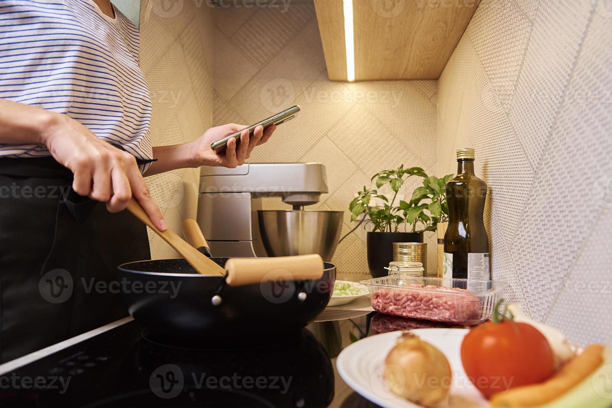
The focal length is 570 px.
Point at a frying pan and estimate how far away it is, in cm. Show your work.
Pixel: (226, 297)
Endpoints: (123, 298), (331, 293)
Size in the image = √((331 − 123)² + (298 − 293)²) = 208 px
Real size ≈ 23.6 cm
Depth = focal length × real size ÷ size in the image = 570 × 23.6 ÷ 208 = 64.7 cm
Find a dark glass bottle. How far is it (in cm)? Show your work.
Pixel: (466, 222)
Endpoints: (464, 148), (474, 287)
Size in the image = √((474 − 464)² + (287 − 148)²) = 139 px
Real size ≈ 24.1 cm
Depth = focal length × real size ÷ size in the image = 570 × 24.1 ÷ 139 = 98.8 cm
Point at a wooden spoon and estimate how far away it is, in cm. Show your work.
Pixel: (177, 243)
Endpoints: (127, 203), (224, 274)
Size in the image = √((224 − 127)² + (274 − 203)²) = 120 px
Real size ≈ 15.4 cm
Depth = focal length × real size ÷ size in the image = 570 × 15.4 ÷ 120 = 73.2 cm
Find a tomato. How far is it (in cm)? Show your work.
Pixel: (506, 356)
Endpoints: (461, 357), (554, 356)
Size in the image = √((554 − 461)² + (357 − 356)²) = 93 px
Real size ≈ 8.2 cm
Depth = focal length × real size ÷ size in the image = 570 × 8.2 ÷ 93 = 50.3 cm
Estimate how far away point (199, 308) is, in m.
0.64
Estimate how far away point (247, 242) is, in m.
1.41
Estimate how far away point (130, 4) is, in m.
1.06
